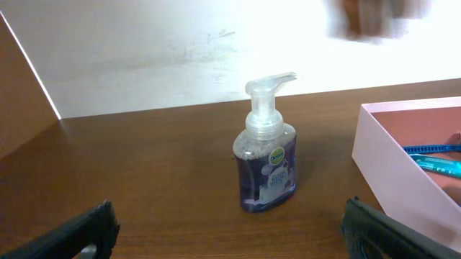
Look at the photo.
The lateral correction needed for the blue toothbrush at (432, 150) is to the right.
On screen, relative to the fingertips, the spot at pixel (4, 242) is lower.
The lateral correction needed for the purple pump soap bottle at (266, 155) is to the right.
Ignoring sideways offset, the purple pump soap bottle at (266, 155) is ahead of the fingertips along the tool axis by 14.8 cm.
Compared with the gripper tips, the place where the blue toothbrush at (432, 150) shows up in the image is higher.
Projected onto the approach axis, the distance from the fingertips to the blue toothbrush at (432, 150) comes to 22.2 cm.
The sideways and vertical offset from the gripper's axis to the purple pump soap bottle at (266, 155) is 4.0 cm to the right and 6.6 cm down.
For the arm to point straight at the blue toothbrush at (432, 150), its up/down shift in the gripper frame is 10.4 cm down.
